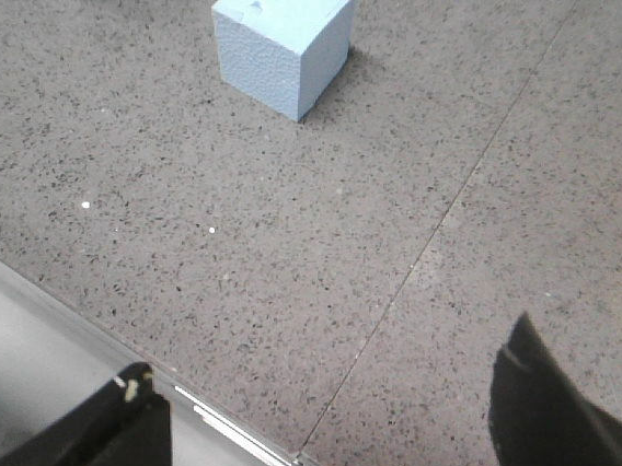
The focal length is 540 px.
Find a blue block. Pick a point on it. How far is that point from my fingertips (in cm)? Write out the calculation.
Where the fingertips would meet: pixel (329, 397), depth ≈ 11.7 cm
Blue block: pixel (283, 48), depth ≈ 29.5 cm
Ahead = object depth - fingertip depth = 29.5 - 11.7 = 17.8 cm
Right of the fingertips ≈ -2.1 cm
Down from the fingertips ≈ -14.2 cm
Straight-line distance = sqrt(ahead^2 + right^2 + down^2) = sqrt(17.8^2 + (-2.1)^2 + (-14.2)^2) = 22.9 cm
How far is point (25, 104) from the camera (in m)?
0.336
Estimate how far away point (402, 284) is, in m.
0.307
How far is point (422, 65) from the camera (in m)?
0.374
